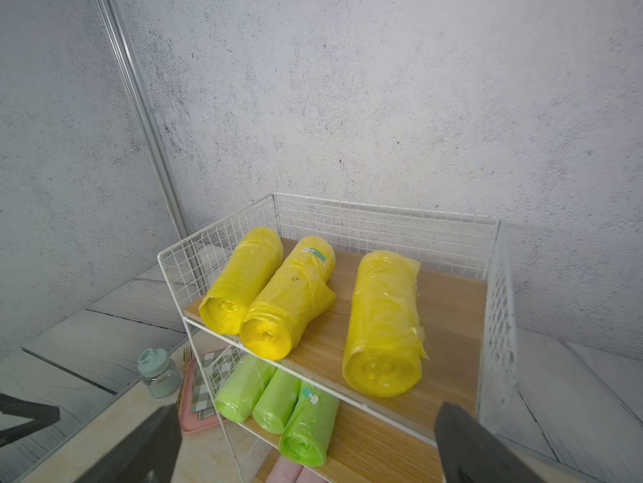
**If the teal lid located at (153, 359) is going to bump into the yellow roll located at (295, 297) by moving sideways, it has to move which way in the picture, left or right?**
Right.

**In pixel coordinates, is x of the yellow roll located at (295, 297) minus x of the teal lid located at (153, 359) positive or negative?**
Positive.

